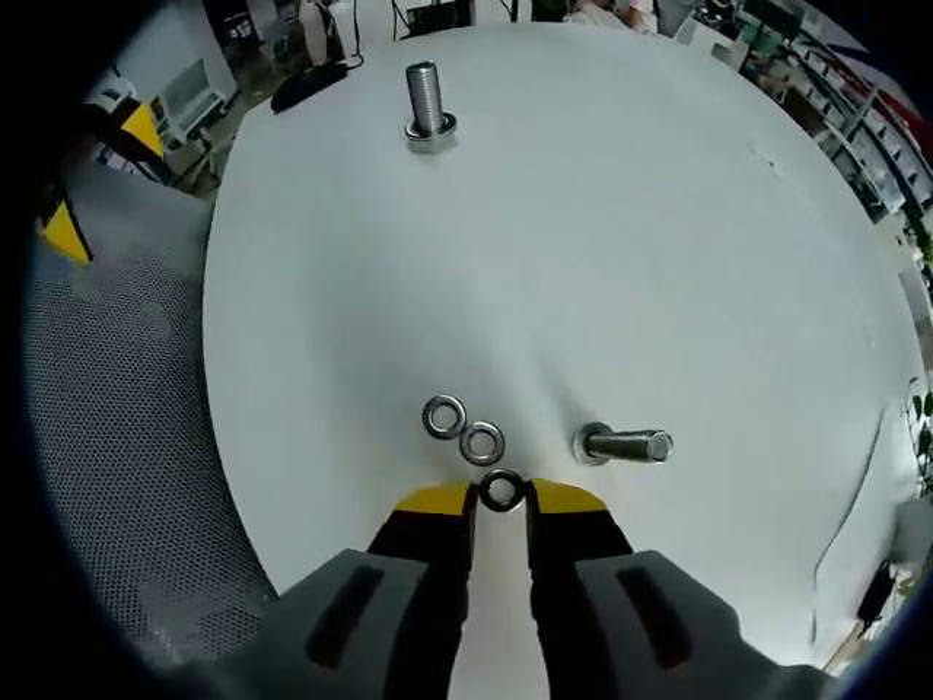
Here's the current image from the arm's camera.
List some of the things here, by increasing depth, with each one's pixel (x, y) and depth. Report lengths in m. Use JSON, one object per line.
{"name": "silver metal bolt", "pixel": [594, 444], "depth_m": 0.115}
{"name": "silver metal bolt", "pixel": [430, 126], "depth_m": 0.166}

